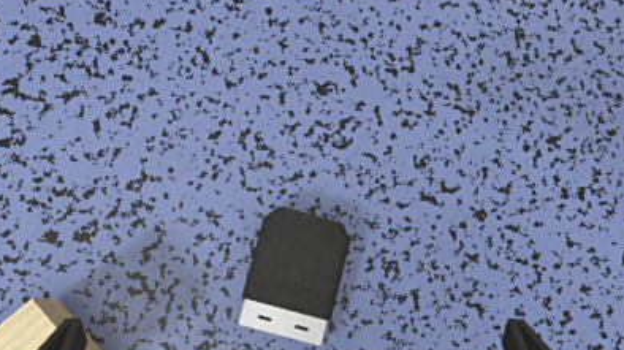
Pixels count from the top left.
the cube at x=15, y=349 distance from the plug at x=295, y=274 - 10.2 centimeters
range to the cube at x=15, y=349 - 20.4 centimeters
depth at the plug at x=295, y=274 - 24.4 centimeters
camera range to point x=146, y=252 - 24.9 centimeters
